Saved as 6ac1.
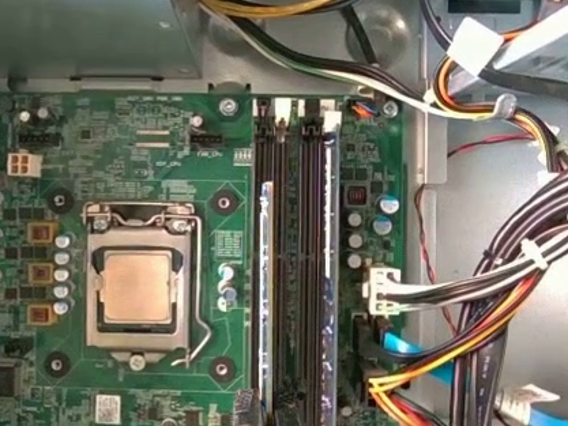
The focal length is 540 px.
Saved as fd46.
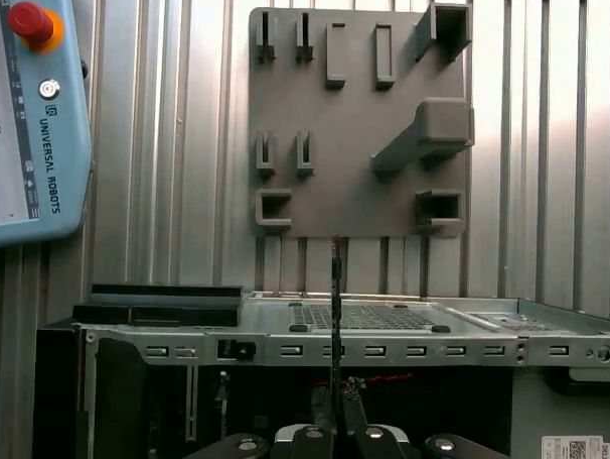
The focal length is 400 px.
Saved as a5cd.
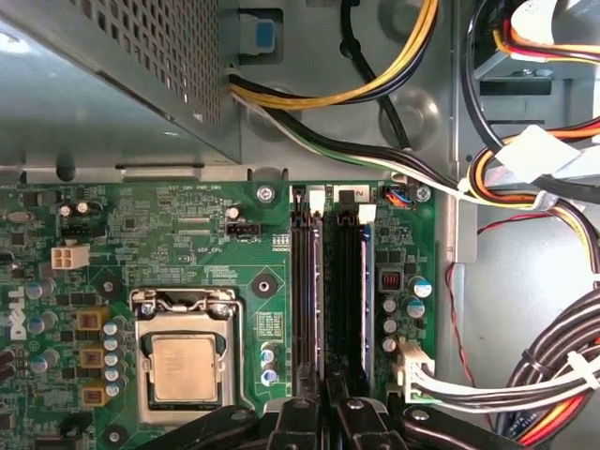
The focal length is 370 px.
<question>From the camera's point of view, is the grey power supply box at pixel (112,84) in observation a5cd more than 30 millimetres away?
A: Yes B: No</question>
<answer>A</answer>
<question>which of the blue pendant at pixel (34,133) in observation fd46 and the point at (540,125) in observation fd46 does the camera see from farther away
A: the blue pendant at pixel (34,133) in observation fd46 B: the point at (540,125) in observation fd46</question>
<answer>B</answer>
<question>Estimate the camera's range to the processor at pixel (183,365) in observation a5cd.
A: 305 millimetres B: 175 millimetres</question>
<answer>B</answer>
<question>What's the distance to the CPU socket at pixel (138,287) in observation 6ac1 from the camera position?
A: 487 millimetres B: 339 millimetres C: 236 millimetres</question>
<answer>C</answer>
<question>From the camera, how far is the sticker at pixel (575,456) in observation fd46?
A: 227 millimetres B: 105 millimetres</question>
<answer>A</answer>
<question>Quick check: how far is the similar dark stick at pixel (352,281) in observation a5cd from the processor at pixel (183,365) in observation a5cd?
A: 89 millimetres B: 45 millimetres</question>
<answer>A</answer>
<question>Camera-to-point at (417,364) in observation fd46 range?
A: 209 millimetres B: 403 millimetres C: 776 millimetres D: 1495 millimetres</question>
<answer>A</answer>
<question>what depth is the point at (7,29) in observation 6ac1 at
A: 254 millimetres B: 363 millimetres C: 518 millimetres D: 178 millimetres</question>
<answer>D</answer>
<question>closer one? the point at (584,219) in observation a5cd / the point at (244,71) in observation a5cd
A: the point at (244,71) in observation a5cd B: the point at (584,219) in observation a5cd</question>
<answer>B</answer>
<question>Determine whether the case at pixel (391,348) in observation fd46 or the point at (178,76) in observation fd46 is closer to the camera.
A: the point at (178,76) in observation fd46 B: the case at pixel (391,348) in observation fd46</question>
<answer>B</answer>
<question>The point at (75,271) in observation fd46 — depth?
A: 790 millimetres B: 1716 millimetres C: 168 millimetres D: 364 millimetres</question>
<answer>D</answer>
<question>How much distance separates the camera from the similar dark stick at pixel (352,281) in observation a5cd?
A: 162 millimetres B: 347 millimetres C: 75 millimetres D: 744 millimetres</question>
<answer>A</answer>
